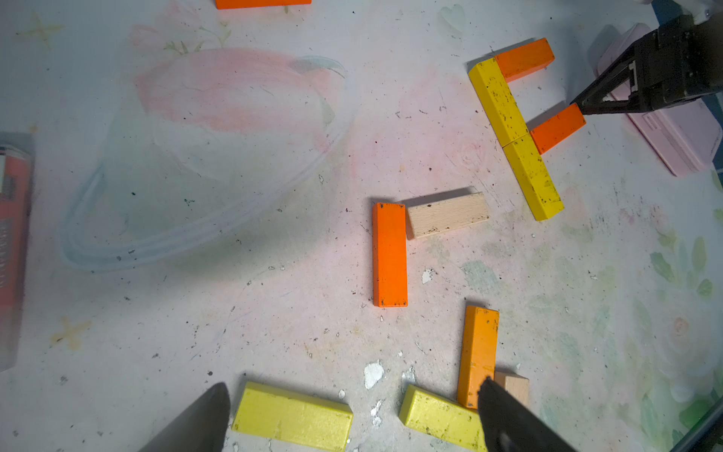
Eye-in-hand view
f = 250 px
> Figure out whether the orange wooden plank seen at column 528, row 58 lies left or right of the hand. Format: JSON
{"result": "right"}
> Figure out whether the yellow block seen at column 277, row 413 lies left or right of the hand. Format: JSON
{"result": "left"}
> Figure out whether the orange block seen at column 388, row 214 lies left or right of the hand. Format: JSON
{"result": "right"}
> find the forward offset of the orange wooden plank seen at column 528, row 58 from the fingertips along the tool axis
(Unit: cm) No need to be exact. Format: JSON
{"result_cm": 29}
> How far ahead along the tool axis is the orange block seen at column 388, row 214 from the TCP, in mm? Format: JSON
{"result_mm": 154}
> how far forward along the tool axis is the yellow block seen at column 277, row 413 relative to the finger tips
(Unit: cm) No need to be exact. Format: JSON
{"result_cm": 5}
